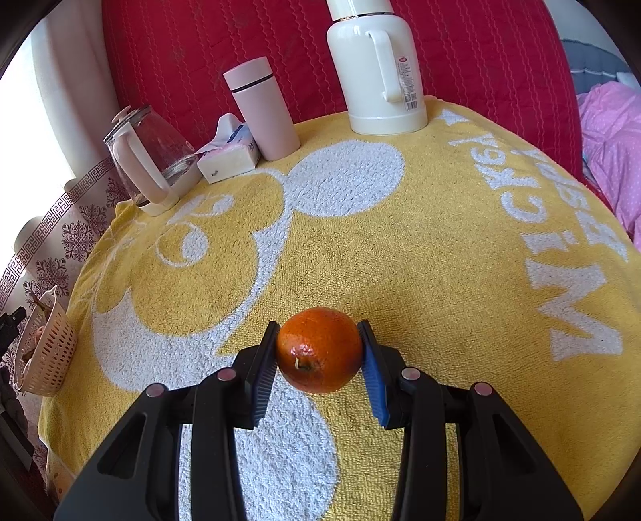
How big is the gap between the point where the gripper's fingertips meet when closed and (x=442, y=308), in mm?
72

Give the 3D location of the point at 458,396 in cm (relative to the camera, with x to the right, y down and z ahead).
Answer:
(5.0, 4.7, 6.8)

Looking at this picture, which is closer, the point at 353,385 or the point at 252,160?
the point at 353,385

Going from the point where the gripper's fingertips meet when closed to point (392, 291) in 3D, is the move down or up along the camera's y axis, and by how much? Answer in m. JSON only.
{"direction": "up", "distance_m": 0.019}

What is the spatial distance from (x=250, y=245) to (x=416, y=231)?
0.470ft

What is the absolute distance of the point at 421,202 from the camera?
192mm

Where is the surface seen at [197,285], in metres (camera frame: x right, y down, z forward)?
(-0.112, 0.020, 0.207)

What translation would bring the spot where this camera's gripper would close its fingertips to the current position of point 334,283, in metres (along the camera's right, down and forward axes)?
(0.009, -0.023, 0.037)

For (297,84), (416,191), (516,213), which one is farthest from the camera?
(297,84)

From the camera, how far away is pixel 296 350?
0.308ft

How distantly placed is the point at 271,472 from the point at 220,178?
38.3 centimetres

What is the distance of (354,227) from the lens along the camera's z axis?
0.196 metres

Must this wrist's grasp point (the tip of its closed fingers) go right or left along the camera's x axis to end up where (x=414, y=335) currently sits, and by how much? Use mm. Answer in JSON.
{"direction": "right", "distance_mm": 52}

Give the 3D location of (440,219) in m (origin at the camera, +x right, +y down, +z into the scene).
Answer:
(0.095, -0.035, 0.174)

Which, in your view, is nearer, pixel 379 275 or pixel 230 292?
pixel 379 275

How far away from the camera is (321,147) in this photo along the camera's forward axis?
0.323 metres

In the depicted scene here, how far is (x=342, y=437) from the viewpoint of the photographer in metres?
0.101

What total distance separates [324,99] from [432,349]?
70.6 cm

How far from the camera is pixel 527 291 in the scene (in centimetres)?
11.3

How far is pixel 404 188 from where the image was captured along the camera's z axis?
21.0cm

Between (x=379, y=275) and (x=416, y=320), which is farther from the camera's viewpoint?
(x=379, y=275)

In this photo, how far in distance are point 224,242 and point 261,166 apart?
0.165 metres

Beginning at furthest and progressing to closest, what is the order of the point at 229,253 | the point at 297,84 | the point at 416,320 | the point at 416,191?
the point at 297,84
the point at 229,253
the point at 416,191
the point at 416,320

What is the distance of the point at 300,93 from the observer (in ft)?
1.933

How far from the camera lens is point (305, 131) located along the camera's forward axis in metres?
0.387

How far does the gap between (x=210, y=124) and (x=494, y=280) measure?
2.760ft
